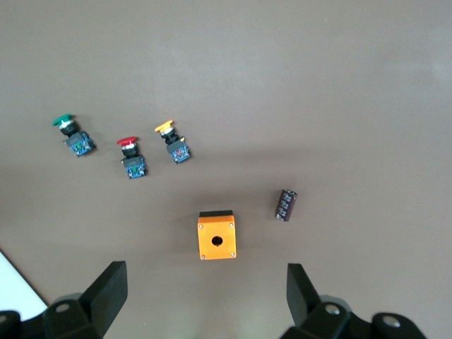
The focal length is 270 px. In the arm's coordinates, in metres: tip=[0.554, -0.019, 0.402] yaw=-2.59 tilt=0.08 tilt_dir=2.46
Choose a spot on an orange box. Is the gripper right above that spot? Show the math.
Orange box: pixel (215, 224)
Where the gripper would land: (214, 161)
Gap right in the image ≈ 0.000 m
Gap up in the image ≈ -0.113 m
Image right, in the arm's axes = (cos(yaw), sin(yaw)) = (cos(-2.59), sin(-2.59)) = (-0.852, -0.524)
Image up, in the arm's axes = (-sin(yaw), cos(yaw)) = (0.524, -0.852)
Move = gap right × image right + gap up × image up = 0.000 × (-0.852, -0.524) + (-0.113) × (0.524, -0.852) = (-0.059, 0.096) m
Target = tip + move = (0.554, -0.019) + (-0.059, 0.096) = (0.495, 0.077) m
Length of the move = √((-0.059)² + 0.096²) = 0.113 m
Lined up (within 0.02 m)? 0.113 ≥ 0.02, so no
